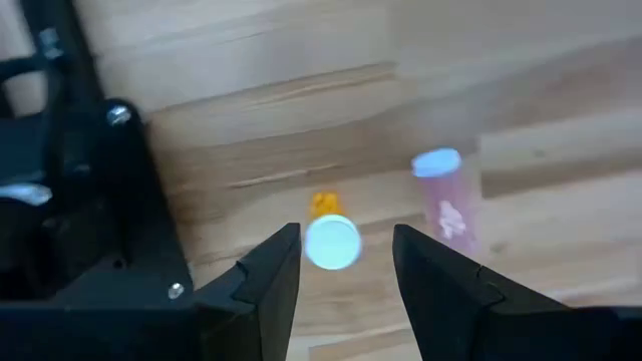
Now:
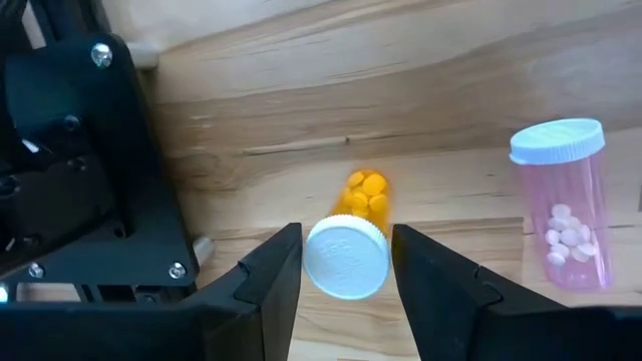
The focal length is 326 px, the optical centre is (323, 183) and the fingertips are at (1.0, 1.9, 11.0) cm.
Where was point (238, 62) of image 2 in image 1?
[223, 119]
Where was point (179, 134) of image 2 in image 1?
[172, 176]
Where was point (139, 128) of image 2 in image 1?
[150, 172]
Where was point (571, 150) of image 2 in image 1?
[445, 167]
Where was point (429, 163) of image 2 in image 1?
[364, 183]
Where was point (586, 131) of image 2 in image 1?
[452, 156]
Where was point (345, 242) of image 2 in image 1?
[337, 231]
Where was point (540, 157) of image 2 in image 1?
[431, 172]
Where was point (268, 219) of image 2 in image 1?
[250, 238]
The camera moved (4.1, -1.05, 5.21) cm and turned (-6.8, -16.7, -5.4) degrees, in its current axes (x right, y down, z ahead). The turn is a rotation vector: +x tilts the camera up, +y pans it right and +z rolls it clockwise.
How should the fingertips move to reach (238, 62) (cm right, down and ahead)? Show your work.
Match in image 1: (223, 119)
Lens distortion: small
With the camera's turn undone = (223, 119) rotated by (6.8, 16.7, 5.4) degrees = (328, 76)
Disparity in x = 328 - 238 = 90 px
Pixels from centre = 328 - 323 = 5 px
Depth = (focal length * move right - pixels from centre * move ahead) / disparity = (326 * 4.1 - 5 * 5.21) / 90 = (1336.6 - 26.05) / 90 = 1310.55 / 90 = 14.6 cm
Right of the camera = (x - centre x) * depth / focal length = (238 - 323) * 14.6 / 326 = -3.8 cm
Down from the camera = (y - centre y) * depth / focal length = (62 - 183) * 14.6 / 326 = -5.4 cm
Offset = (right, down, depth) - fingertips = (-3.8, -5.4, 14.6) - (1.0, 1.9, 11.0) = (-4.8, -7.3, 3.6) cm
Is that point where the fingertips would close? no
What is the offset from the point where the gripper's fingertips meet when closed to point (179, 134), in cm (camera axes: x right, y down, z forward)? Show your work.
Match in image 1: (172, 176)
Lens distortion: small
With the camera's turn undone = (172, 176) rotated by (6.8, 16.7, 5.4) degrees = (278, 130)
Disparity in x = 278 - 179 = 99 px
Pixels from centre = 278 - 323 = -45 px
Depth = (focal length * move right - pixels from centre * move ahead) / disparity = (326 * 4.1 - (-45) * 5.21) / 99 = (1336.6 - (-234.45)) / 99 = 1571.05 / 99 = 15.9 cm
Right of the camera = (x - centre x) * depth / focal length = (179 - 323) * 15.9 / 326 = -7.0 cm
Down from the camera = (y - centre y) * depth / focal length = (134 - 183) * 15.9 / 326 = -2.4 cm
Offset = (right, down, depth) - fingertips = (-7.0, -2.4, 15.9) - (1.0, 1.9, 11.0) = (-8.0, -4.3, 4.9) cm
Is that point where the fingertips would close? no
